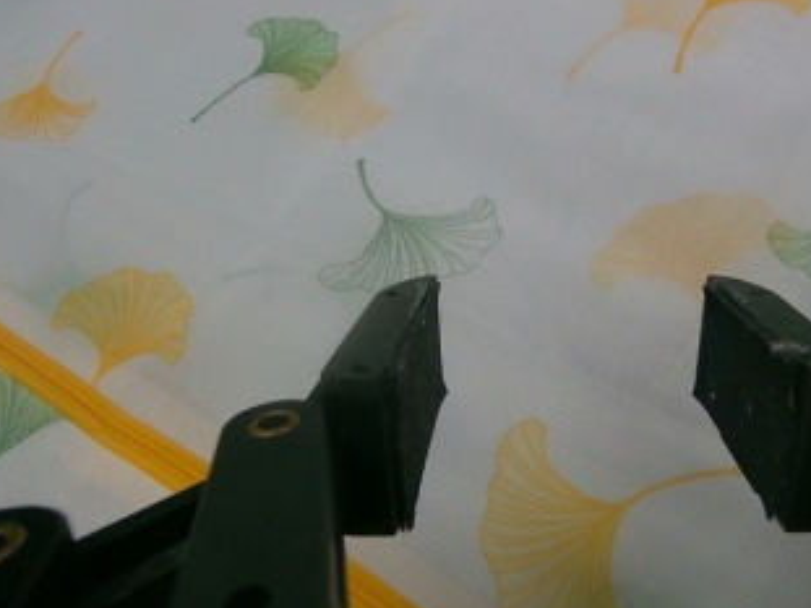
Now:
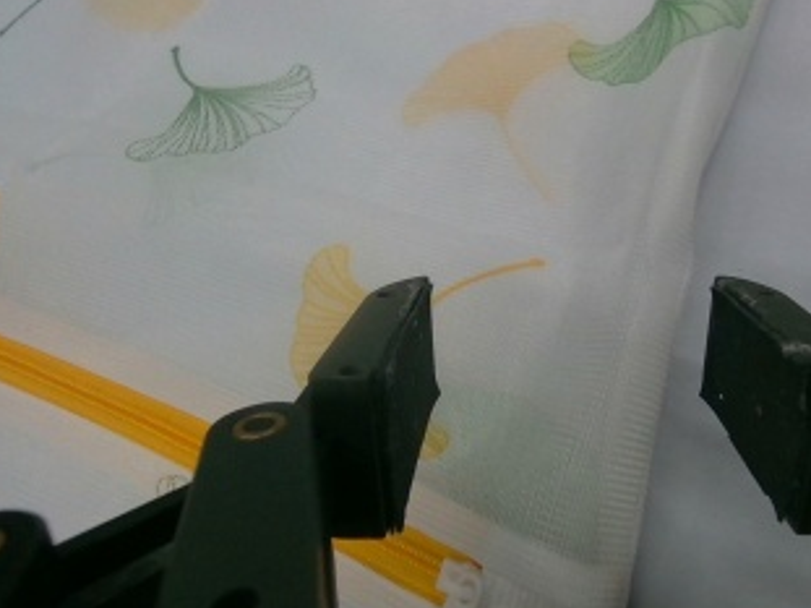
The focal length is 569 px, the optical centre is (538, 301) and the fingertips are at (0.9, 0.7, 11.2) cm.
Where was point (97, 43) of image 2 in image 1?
[287, 146]
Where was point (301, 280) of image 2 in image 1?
[493, 453]
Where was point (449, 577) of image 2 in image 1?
out of view
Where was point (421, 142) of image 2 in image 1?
[612, 306]
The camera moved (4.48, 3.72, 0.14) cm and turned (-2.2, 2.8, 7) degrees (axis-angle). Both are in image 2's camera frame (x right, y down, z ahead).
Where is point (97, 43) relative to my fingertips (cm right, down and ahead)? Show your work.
Same point in image 1: (287, 146)
Lens distortion: small
With the camera's turn undone = (287, 146) rotated by (2.2, -2.8, -7) degrees = (231, 153)
Disparity in x = 231 - 97 = 134 px
Pixels from centre = 231 - 538 = -307 px
Depth = (focal length * move right - pixels from centre * move ahead) / disparity = (569 * 4.48 - (-307) * 0.14) / 134 = (2549.12 - (-42.98)) / 134 = 2592.1 / 134 = 19.3 cm
Right of the camera ≈ -15.1 cm
Down from the camera ≈ -8.9 cm
From the fingertips = (right, down, depth) - fingertips = (-15.1, -8.9, 19.3) - (0.9, 0.7, 11.2) = (-16.0, -9.6, 8.1) cm
Between the fingers? no
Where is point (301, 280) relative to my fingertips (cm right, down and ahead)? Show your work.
Same point in image 1: (493, 453)
Lens distortion: small
With the camera's turn undone = (493, 453) rotated by (2.2, -2.8, -7) degrees = (483, 436)
Disparity in x = 483 - 301 = 182 px
Pixels from centre = 483 - 538 = -55 px
Depth = (focal length * move right - pixels from centre * move ahead) / disparity = (569 * 4.48 - (-55) * 0.14) / 182 = (2549.12 - (-7.7)) / 182 = 2556.82 / 182 = 14.0 cm
Right of the camera = (x - centre x) * depth / focal length = (301 - 538) * 14.0 / 569 = -5.8 cm
Down from the camera = (y - centre y) * depth / focal length = (280 - 301) * 14.0 / 569 = -0.5 cm
From the fingertips = (right, down, depth) - fingertips = (-5.8, -0.5, 14.0) - (0.9, 0.7, 11.2) = (-6.7, -1.2, 2.8) cm
Between the fingers? no
